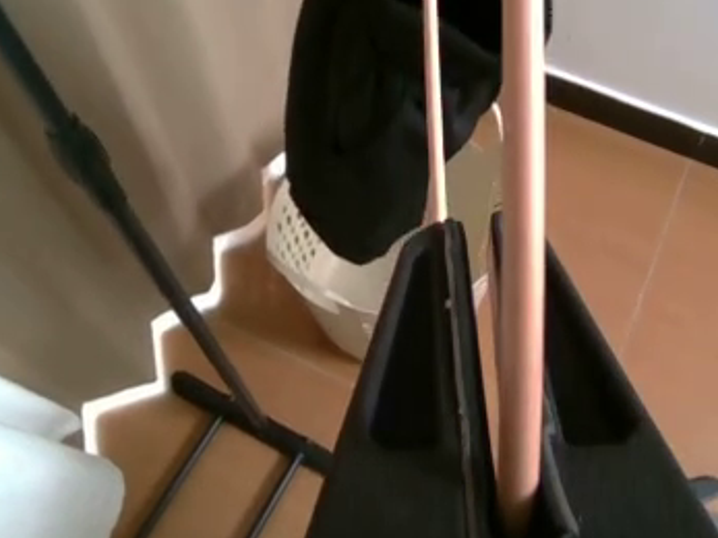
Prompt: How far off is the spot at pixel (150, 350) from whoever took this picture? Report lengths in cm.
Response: About 130.0cm

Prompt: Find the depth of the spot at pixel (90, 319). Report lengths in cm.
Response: About 108.8cm

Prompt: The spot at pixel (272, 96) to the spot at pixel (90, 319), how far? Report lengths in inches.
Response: About 21.0in

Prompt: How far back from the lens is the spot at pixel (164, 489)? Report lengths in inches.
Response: About 47.4in

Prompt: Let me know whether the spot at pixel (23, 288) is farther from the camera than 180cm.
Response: No

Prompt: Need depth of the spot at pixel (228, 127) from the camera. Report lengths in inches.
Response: About 48.3in

